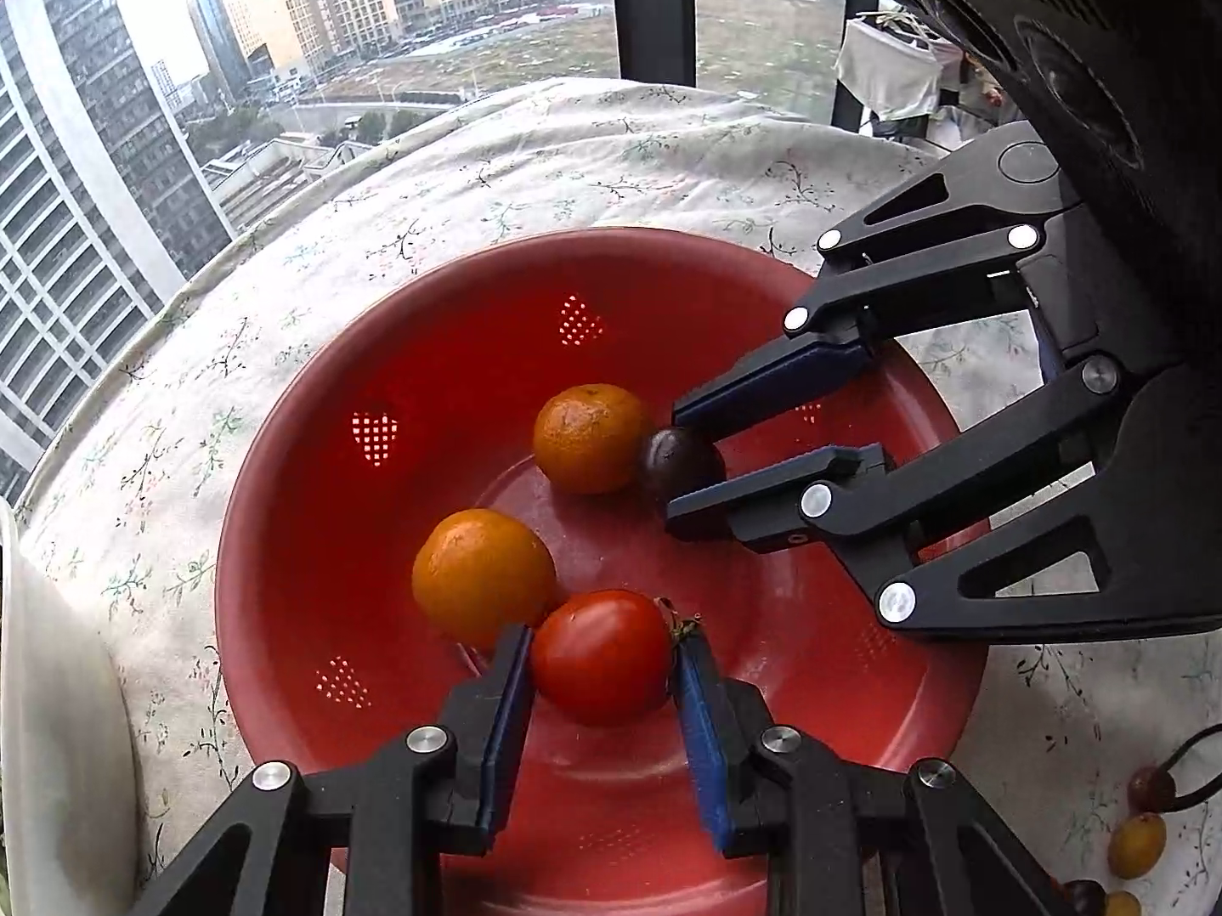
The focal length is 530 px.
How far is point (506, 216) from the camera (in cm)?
29.9
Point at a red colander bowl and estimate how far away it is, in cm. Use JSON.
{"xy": [702, 890], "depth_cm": 8.5}
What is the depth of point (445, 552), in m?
0.147
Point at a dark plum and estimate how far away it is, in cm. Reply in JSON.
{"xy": [679, 465], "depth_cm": 15.8}
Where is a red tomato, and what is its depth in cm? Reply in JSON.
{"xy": [602, 656], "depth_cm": 10.8}
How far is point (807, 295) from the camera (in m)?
0.130
